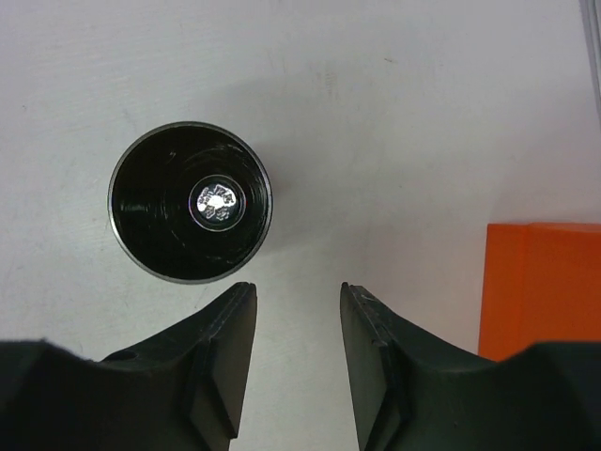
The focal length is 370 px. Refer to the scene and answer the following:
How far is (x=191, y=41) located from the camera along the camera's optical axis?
302 mm

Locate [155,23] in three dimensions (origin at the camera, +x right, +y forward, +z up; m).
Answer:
(-0.117, 0.299, 0.163)

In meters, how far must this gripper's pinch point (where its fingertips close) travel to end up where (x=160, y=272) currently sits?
0.09

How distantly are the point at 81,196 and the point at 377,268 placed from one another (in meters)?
0.26

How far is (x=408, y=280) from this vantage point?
1.083ft

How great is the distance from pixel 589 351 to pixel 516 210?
35.0 cm

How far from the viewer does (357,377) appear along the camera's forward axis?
0.357ft

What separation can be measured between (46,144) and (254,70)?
0.592 ft

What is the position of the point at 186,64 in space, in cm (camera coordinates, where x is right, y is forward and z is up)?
(-9.2, 30.2, 13.2)

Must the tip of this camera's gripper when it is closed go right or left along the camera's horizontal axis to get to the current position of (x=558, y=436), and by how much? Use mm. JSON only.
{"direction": "right", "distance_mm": 25}

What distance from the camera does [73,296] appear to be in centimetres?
30.7

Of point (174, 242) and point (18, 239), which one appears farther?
point (18, 239)

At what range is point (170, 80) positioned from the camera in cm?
30.2

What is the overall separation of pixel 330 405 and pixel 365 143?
0.23 m

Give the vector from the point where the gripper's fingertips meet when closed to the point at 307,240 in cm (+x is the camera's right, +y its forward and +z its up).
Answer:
(1.1, 17.1, 0.5)

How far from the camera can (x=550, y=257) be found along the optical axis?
25.5 centimetres

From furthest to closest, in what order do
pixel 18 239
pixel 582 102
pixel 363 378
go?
pixel 582 102
pixel 18 239
pixel 363 378

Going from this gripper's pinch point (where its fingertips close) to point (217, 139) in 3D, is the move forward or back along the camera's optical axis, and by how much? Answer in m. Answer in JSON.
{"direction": "forward", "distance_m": 0.073}

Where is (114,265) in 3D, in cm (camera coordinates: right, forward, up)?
(-15.5, 30.8, -3.5)

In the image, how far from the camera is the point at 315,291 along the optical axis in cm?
32.4

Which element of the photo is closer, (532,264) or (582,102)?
(532,264)

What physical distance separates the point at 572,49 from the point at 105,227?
0.44m

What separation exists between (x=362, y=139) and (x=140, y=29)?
204 millimetres

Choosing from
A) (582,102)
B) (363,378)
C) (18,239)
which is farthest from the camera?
(582,102)

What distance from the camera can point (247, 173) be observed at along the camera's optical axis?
0.938ft

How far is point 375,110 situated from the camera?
12.50 inches

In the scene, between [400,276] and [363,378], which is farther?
[400,276]
